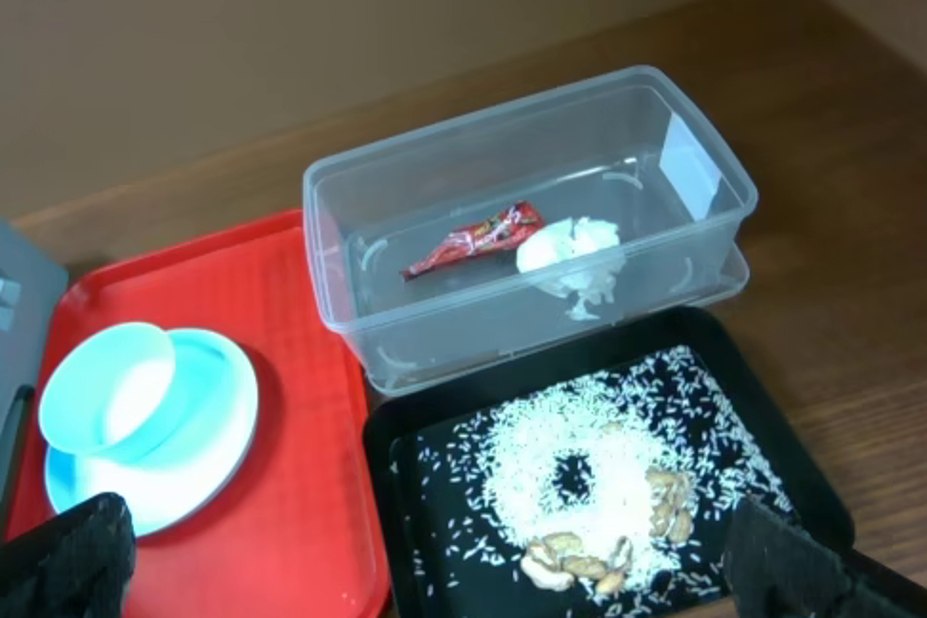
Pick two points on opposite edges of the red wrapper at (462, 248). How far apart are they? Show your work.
True span ≈ 13.2 cm
Opposite edges: (402, 274), (539, 215)
Span in the image = sqrt((539 - 402)^2 + (274 - 215)^2) = 149 px
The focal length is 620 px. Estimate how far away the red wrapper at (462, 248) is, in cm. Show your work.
Distance from the camera = focal length * true span / span in the image = 620 * 13.2 / 149 = 54.9 cm
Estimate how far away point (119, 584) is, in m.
0.09
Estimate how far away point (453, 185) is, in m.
0.57
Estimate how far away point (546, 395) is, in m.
0.47
